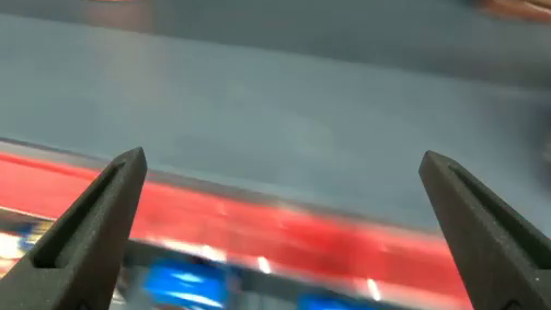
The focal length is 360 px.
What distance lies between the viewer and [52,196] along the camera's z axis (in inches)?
8.44

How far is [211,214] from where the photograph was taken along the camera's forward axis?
200 millimetres

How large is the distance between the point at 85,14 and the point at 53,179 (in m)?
0.170

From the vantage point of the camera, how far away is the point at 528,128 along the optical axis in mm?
230

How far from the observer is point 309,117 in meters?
0.230

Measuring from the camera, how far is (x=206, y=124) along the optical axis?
8.77 inches

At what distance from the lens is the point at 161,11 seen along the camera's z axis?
311 millimetres

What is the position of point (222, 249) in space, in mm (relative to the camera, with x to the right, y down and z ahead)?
(-32, 57, 212)

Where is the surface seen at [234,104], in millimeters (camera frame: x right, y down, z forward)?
(-27, -33, 236)

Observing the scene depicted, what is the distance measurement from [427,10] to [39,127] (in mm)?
321

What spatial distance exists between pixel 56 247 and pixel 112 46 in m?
0.239

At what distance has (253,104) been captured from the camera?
23.7 centimetres

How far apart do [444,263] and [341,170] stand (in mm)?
72

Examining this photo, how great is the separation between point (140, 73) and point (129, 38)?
0.050 m

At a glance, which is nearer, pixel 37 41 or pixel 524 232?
pixel 524 232

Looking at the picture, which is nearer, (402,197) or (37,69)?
(402,197)

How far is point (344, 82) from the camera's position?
0.255m

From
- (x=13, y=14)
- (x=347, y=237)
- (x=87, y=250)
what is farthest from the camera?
(x=13, y=14)

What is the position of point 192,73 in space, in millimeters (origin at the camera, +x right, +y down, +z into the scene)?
(-60, -58, 256)

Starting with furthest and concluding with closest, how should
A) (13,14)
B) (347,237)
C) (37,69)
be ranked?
(13,14), (37,69), (347,237)

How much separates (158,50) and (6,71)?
0.109m

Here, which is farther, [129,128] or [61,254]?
[129,128]

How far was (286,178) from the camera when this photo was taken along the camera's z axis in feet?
0.649
